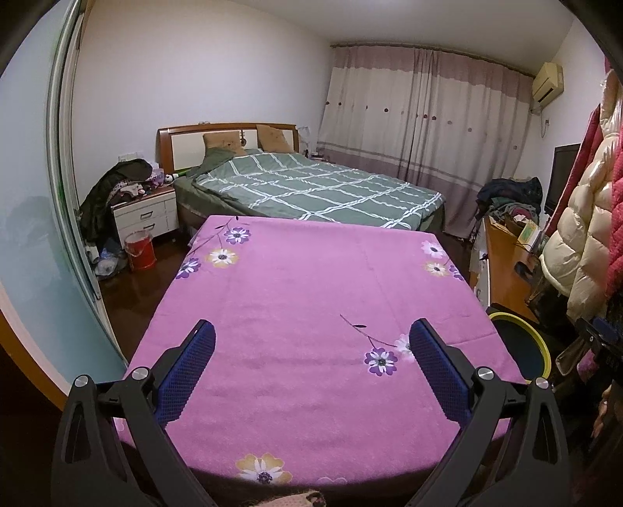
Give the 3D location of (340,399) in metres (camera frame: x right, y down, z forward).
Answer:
(0.037, 0.166, 0.242)

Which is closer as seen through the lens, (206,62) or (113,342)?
(113,342)

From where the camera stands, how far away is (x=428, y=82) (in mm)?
2212

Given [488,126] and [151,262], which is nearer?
[151,262]

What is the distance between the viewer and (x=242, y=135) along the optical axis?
2388 mm

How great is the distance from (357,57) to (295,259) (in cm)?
373.8

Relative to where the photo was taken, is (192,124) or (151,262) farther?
(192,124)

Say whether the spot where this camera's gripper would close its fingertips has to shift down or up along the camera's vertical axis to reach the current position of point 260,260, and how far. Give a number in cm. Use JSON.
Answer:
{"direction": "up", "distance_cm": 2.8}

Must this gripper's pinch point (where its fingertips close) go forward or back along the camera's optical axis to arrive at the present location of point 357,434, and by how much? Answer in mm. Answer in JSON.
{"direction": "forward", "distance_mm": 72}

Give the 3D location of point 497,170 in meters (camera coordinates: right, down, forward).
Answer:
(2.397, -1.102, 2.184)

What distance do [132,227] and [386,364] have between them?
198.4 cm

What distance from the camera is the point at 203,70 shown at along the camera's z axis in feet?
5.595

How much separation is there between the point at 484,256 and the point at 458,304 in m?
1.305

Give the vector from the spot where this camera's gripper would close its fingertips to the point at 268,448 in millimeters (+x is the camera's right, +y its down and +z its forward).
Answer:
(-40, 158, 52)

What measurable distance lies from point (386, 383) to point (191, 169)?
7.742 ft

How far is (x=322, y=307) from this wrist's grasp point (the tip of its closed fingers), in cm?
25.7

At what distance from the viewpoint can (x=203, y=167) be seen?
1829mm

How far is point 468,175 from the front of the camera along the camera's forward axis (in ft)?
7.860

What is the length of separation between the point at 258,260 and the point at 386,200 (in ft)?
4.412

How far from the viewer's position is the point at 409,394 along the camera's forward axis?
246 millimetres

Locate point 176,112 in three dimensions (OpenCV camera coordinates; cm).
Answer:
(-128.1, -139.6, 174.9)

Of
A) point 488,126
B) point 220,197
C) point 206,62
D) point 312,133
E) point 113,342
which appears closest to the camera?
point 113,342

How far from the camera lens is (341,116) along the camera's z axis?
316.0cm

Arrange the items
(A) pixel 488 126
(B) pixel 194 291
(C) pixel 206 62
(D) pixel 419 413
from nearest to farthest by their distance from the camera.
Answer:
(D) pixel 419 413, (B) pixel 194 291, (C) pixel 206 62, (A) pixel 488 126

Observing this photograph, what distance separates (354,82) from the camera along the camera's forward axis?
281.0cm

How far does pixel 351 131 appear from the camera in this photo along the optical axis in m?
3.160

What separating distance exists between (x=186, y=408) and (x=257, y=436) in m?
0.086
